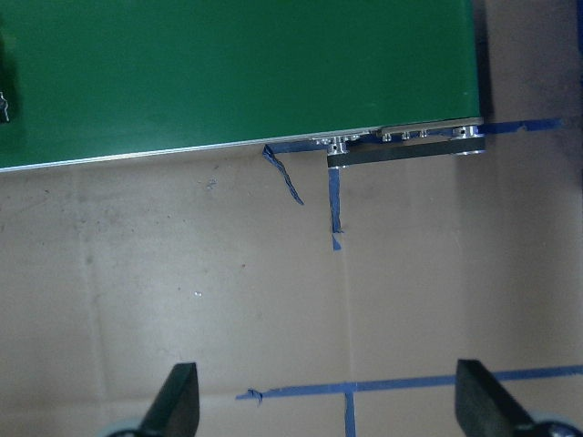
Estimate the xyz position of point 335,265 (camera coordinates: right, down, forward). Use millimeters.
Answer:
(41, 46, 414)

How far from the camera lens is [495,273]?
41.1cm

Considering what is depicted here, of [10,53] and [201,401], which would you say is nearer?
[10,53]

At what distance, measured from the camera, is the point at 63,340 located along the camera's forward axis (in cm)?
42.7

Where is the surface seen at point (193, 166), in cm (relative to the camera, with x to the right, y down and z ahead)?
(-9.6, -5.0, 40.7)

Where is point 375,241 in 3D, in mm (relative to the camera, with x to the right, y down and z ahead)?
(80, 22, 411)

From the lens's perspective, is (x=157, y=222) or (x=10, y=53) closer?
(x=10, y=53)

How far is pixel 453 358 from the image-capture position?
42.1cm

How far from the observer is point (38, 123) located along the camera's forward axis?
0.336m

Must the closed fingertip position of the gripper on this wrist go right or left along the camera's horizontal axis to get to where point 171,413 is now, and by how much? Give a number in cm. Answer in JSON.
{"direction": "left", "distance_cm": 4.5}

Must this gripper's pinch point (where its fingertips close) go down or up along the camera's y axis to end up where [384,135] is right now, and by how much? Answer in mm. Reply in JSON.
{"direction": "up", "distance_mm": 123}

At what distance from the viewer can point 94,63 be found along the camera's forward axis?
1.088ft

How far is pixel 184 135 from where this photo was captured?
0.333m

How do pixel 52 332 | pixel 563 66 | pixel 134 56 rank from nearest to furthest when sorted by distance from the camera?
pixel 134 56 → pixel 563 66 → pixel 52 332

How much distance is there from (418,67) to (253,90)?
0.128 metres

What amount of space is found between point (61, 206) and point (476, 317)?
0.421 m

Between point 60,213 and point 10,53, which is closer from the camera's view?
point 10,53

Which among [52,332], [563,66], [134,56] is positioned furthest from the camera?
[52,332]

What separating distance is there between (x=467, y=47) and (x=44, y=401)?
1.698 feet

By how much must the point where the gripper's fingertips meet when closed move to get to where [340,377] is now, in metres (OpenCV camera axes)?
(0.035, 0.102, 0.265)

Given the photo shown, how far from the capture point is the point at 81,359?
42.9 centimetres

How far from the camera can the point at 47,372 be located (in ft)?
1.415

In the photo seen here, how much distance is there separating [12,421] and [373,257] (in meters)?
0.411

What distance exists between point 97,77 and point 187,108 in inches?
2.96

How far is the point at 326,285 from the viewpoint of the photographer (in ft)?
1.366

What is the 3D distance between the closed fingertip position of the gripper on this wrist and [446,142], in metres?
0.233

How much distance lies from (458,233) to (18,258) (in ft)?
1.420
